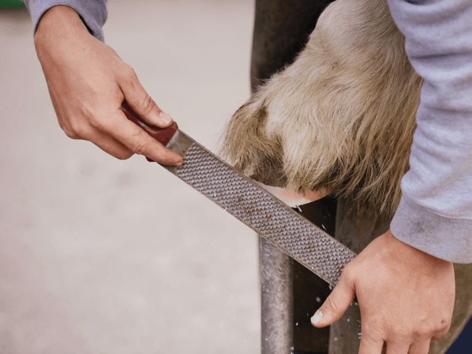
Operator: What's the actual width across the red rasp handle? No need to be exact.
Robot: 0.04m
Operator: Say the depth of the metal rasp file. No need to be exact.
Robot: 0.61m
Operator: Would the metal rasp file go between two walls 0.022m apart?
Robot: no
Operator: What is the direct line distance between the red rasp handle at (149, 129) and the metal rasp file at (251, 204)? No need to be exact.
Robot: 0.14m
